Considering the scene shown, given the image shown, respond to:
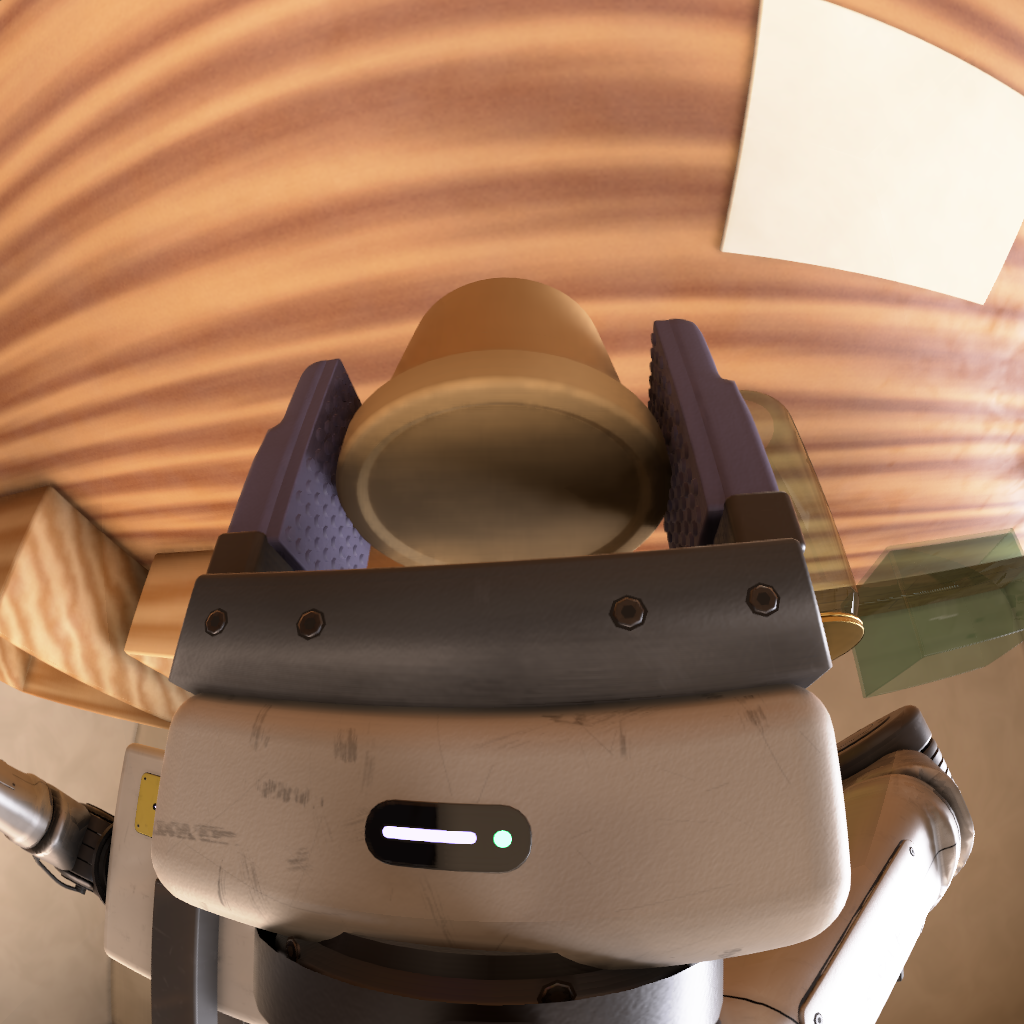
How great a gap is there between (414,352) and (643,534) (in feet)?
0.222

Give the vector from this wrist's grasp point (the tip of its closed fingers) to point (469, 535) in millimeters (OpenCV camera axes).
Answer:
(-8, 35, -2)

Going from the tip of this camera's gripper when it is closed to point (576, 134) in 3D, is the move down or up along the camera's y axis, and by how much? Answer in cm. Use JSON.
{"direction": "up", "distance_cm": 13.5}

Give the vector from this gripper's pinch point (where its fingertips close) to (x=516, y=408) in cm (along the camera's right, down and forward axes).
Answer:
(0.3, 1.1, -3.6)

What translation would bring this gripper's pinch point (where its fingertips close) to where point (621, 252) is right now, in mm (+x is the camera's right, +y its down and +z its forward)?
(57, -100, 106)

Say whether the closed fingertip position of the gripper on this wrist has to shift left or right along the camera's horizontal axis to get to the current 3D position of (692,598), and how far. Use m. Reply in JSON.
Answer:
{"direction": "right", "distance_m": 0.025}

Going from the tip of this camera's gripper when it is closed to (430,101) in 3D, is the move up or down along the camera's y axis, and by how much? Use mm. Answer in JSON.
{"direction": "up", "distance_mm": 145}

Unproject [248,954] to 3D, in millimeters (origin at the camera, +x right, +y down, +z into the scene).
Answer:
(-239, 401, 309)

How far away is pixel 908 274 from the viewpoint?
217mm

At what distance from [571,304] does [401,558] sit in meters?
0.078

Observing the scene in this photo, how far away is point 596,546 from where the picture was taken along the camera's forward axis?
0.425ft

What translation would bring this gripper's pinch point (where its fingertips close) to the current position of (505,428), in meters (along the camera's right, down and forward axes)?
(0.001, 0.014, -0.032)

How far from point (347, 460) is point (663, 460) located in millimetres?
63

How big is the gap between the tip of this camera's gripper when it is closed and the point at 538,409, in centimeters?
3.9

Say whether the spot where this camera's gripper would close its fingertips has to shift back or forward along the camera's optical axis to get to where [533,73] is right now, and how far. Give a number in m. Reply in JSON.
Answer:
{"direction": "forward", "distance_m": 0.034}

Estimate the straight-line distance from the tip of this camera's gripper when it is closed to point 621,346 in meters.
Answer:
0.181

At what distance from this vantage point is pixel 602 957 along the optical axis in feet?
0.133

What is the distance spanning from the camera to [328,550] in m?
0.105

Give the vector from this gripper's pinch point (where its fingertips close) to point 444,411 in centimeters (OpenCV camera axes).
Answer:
(-1.0, 1.2, -3.7)

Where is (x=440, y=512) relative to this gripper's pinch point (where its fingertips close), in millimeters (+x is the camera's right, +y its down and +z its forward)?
(-14, 30, -10)
